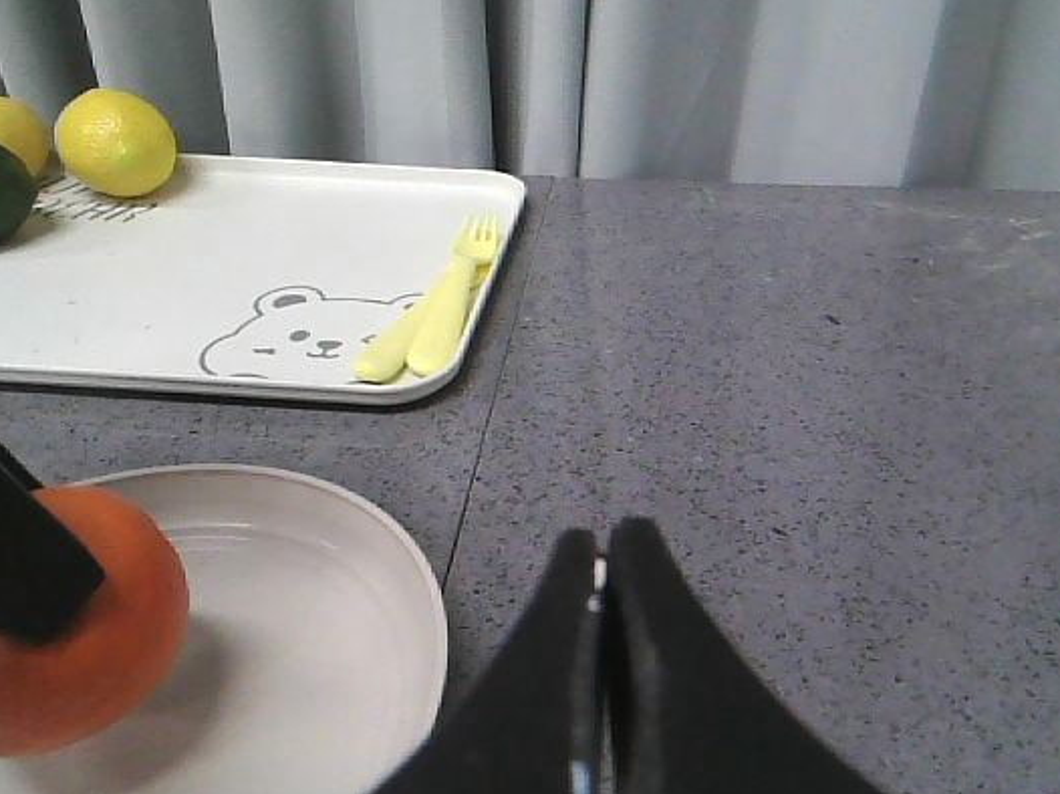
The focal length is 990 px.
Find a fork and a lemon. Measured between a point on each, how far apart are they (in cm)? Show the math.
Fork: pixel (438, 337), depth ≈ 48.2 cm
Lemon: pixel (115, 142), depth ≈ 60.2 cm
Gap across the image ≈ 24.3 cm
Depth gap = 60.2 − 48.2 = 12.0 cm
Straight-line distance = √(gap across the image² + depth gap²) = √(24.3² + 12.0²) = 27.1 cm
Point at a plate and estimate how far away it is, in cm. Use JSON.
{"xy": [299, 694], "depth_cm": 31.6}
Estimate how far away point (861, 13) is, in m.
0.647
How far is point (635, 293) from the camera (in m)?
0.554
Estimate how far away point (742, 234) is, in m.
0.627
